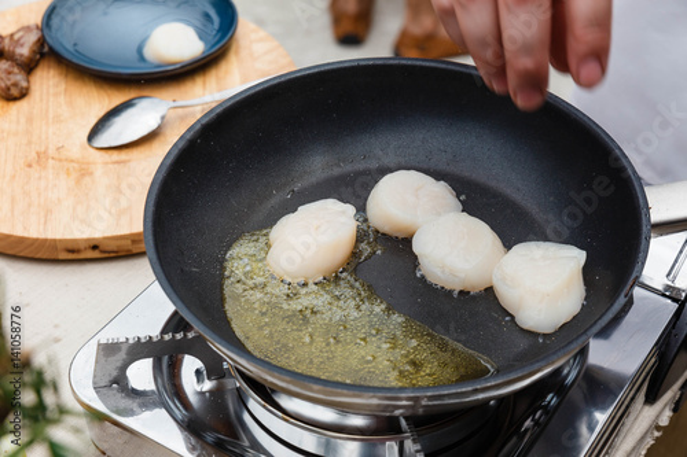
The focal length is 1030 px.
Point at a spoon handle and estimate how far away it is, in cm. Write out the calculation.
Pixel: (216, 95)
Edge pixels: (171, 107), (271, 77)
Apparent size = √((271 − 171)² + (107 − 77)²) = 104 px
Actual size ≈ 7.9 cm
Distance = focal length × actual size / apparent size = 1030 × 7.9 / 104 = 78.2 cm
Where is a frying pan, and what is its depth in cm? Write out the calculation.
Pixel: (346, 165)
Edge pixels: (153, 185), (647, 231)
Apparent size = √((647 − 153)² + (231 − 185)²) = 496 px
Actual size ≈ 29.7 cm
Distance = focal length × actual size / apparent size = 1030 × 29.7 / 496 = 61.7 cm
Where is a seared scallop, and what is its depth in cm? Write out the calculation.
Pixel: (458, 251)
Edge pixels: (412, 238), (496, 262)
Apparent size = √((496 − 412)² + (262 − 238)²) = 87 px
Actual size ≈ 5.0 cm
Distance = focal length × actual size / apparent size = 1030 × 5.0 / 87 = 59.2 cm
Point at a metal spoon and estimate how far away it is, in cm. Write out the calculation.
Pixel: (144, 117)
Edge pixels: (88, 136), (267, 78)
Apparent size = √((267 − 88)² + (136 − 78)²) = 188 px
Actual size ≈ 13.6 cm
Distance = focal length × actual size / apparent size = 1030 × 13.6 / 188 = 74.5 cm
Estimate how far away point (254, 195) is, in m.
0.63
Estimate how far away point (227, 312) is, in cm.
57.0
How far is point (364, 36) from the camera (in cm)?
100.2
